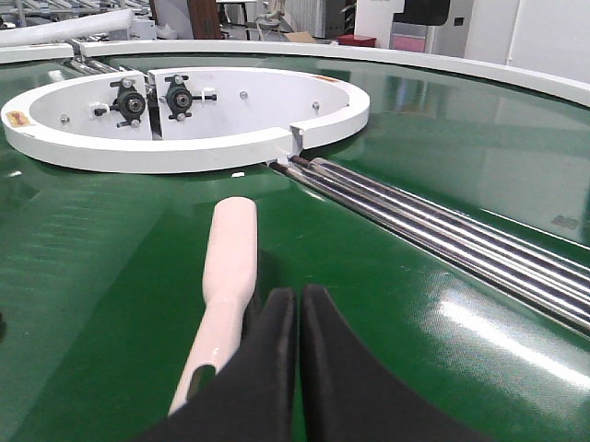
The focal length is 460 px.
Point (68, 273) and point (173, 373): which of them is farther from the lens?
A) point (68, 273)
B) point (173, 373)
A)
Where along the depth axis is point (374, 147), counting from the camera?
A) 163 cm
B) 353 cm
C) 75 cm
C)
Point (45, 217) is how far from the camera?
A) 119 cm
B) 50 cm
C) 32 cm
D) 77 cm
B)
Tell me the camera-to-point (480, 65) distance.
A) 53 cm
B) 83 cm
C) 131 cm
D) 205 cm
C)
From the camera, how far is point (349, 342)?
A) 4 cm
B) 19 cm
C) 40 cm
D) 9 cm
D)
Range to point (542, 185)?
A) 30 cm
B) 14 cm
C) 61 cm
C)
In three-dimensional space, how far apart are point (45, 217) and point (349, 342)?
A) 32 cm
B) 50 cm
B)
